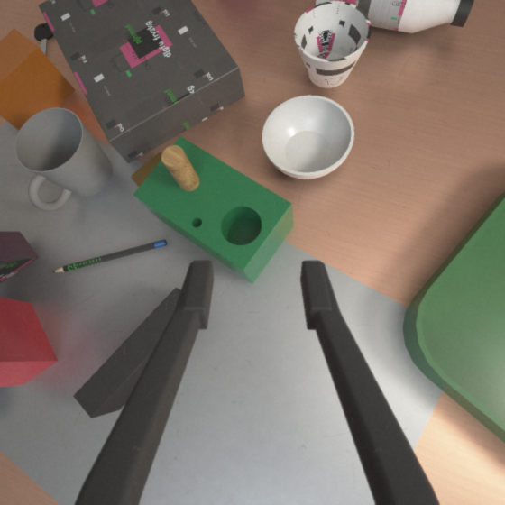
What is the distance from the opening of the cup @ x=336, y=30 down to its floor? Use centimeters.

5.2 cm

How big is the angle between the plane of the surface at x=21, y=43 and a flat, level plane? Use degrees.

0°

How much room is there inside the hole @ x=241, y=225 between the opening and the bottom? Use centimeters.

3.1 cm

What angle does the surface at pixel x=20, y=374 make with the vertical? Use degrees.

0°

